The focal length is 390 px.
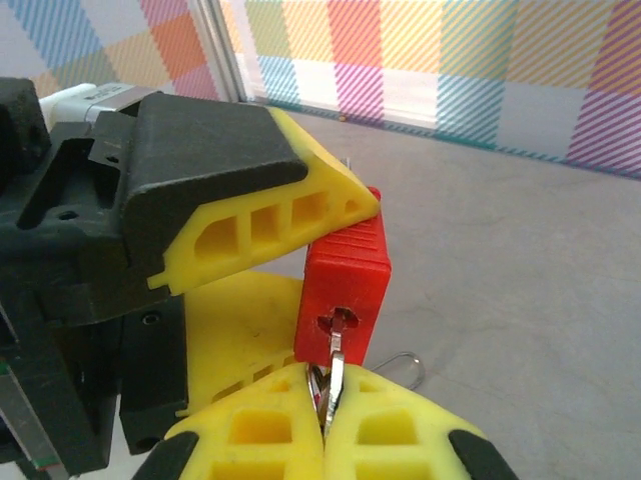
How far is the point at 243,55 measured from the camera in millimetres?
735

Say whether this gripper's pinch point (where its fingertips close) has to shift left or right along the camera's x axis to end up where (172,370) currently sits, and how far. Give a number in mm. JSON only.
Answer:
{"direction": "left", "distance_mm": 40}

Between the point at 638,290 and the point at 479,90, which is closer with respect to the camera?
the point at 638,290

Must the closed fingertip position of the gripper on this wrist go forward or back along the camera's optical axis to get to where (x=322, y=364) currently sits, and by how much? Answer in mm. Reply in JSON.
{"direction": "forward", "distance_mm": 20}

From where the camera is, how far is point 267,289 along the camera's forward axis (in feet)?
0.44

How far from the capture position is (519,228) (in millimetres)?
408

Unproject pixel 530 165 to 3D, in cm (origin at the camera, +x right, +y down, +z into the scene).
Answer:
(26.3, -9.3, 48.0)

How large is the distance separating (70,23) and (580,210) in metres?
0.70

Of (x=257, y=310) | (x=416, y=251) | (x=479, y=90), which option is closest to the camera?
(x=257, y=310)

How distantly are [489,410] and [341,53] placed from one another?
52.9 centimetres

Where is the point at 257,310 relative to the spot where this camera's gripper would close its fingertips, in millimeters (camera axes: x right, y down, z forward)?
(-20, -13, 34)

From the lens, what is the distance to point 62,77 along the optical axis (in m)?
0.57

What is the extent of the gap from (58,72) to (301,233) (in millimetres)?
642

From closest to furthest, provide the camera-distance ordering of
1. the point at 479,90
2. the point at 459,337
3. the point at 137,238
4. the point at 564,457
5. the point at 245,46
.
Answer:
the point at 137,238, the point at 564,457, the point at 459,337, the point at 479,90, the point at 245,46

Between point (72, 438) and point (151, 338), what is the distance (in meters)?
0.03

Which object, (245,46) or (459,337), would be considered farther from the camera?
(245,46)

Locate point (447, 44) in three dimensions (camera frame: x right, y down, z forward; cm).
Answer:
(16.7, -25.1, 49.7)

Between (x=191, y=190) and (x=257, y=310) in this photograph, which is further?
(x=257, y=310)

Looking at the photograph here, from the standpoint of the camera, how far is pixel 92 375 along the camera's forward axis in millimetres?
92

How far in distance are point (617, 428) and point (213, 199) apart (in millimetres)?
319

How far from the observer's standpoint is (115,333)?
11.2 cm

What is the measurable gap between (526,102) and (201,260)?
1.706ft

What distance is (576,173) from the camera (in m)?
0.46

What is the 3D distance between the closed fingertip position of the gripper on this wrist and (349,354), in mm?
19

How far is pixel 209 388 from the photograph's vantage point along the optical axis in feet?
0.34

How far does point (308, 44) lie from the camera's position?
0.63 m

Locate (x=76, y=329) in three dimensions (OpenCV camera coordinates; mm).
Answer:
(-52, 19, 85)
